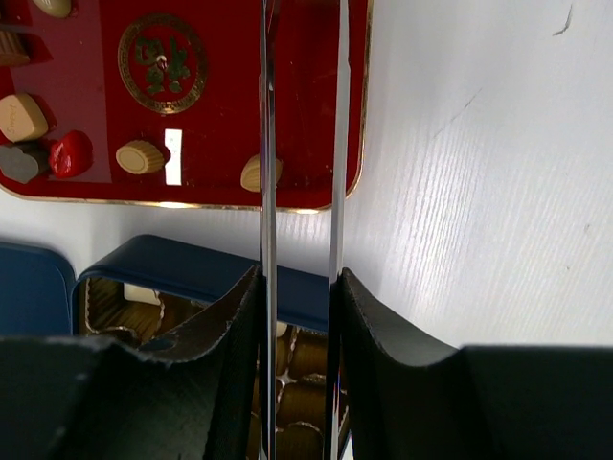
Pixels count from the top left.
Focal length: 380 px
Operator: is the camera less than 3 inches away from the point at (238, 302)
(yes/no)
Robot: No.
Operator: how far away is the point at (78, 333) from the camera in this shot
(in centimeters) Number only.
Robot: 23.0
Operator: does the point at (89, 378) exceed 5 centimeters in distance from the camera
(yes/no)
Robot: No.
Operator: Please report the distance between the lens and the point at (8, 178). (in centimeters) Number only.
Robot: 24.1
